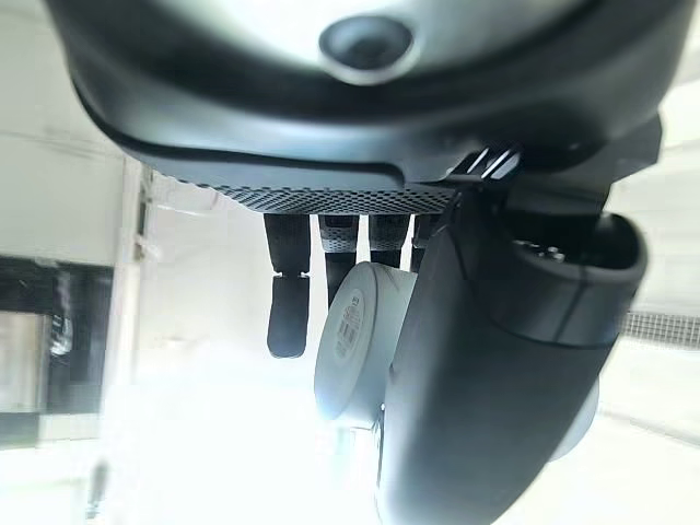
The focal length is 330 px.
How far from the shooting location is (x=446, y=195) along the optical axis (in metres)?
0.091

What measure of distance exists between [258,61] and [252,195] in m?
0.051

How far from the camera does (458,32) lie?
1.47 inches

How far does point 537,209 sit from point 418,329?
31 mm

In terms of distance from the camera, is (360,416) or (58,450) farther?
(58,450)

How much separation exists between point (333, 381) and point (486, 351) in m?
0.078

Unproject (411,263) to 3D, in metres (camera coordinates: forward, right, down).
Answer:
(0.154, 0.020, -0.007)

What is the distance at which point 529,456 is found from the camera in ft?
0.202

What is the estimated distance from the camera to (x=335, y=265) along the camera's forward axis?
6.27 inches

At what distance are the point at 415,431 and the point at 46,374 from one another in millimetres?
1564

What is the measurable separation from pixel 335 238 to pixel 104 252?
4.497 ft

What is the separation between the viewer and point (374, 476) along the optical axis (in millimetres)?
90

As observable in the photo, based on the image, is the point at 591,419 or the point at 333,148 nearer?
the point at 333,148

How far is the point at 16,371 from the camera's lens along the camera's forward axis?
3.516 ft

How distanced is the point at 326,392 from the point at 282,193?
2.90 inches

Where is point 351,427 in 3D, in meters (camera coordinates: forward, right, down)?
(0.107, -0.005, 0.048)

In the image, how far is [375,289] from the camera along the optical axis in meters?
0.111

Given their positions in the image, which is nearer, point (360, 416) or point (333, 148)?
point (333, 148)

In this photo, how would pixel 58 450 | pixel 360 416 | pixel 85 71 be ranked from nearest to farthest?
pixel 85 71
pixel 360 416
pixel 58 450

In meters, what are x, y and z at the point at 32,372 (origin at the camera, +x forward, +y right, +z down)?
(1.093, -1.123, 0.315)

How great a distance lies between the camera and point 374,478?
0.091 meters

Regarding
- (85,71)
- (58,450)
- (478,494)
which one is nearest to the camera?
(85,71)

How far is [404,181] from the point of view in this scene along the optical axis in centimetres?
6.1
